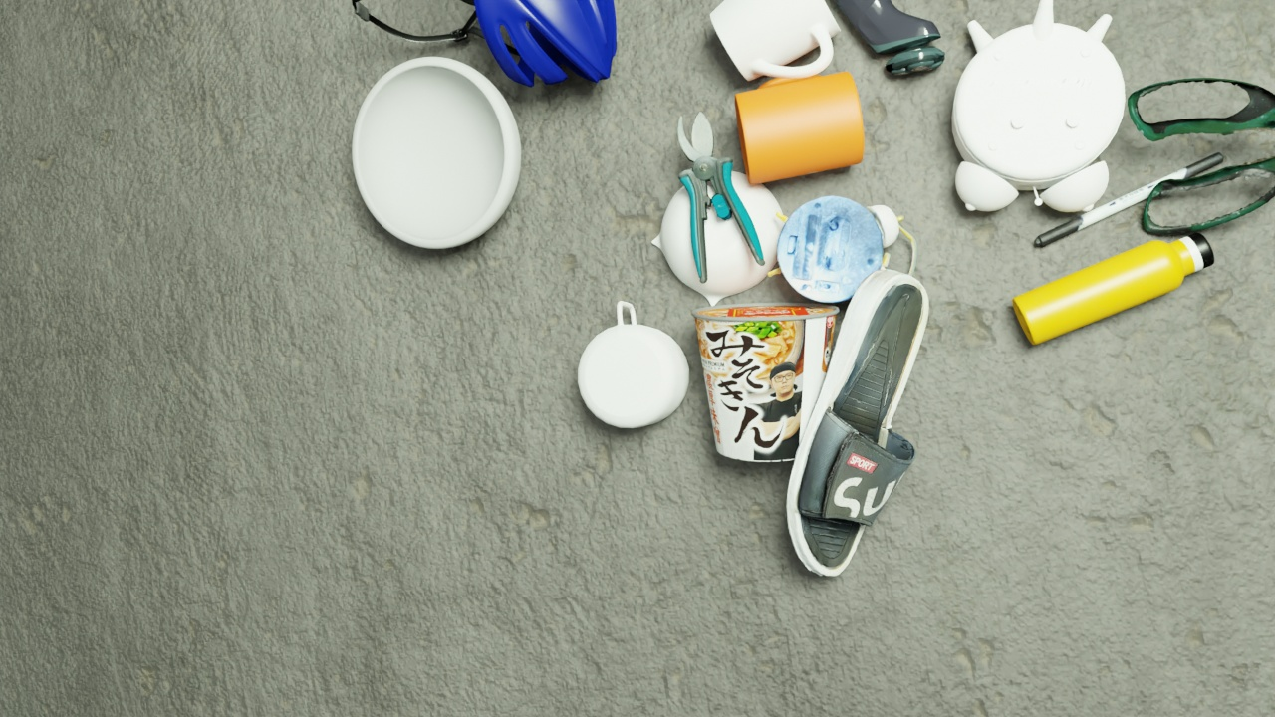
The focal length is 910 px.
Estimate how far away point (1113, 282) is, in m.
0.712
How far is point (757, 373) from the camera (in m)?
0.721
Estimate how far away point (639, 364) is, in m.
0.801
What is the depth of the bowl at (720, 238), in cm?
82.1
